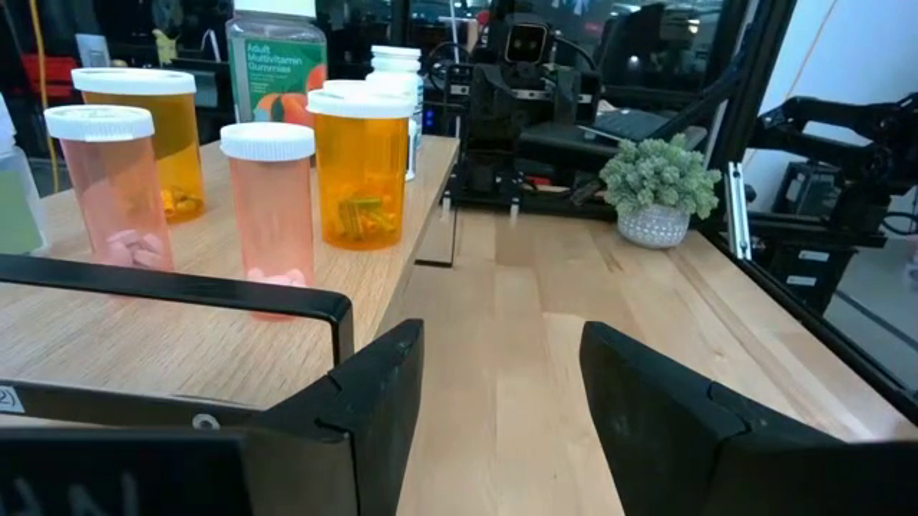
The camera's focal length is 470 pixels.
1. Gripper-to-pink bottle at (270, 201) alignment offset, please. Report lengths in centimeters. Roughly is fine. Number only. Count right and up as positive.
[-7, 2]
2. Distance the end effector must still advance to draw level with the pink bottle at (270, 201) in centimeters? Roughly is fine. Number only.
5
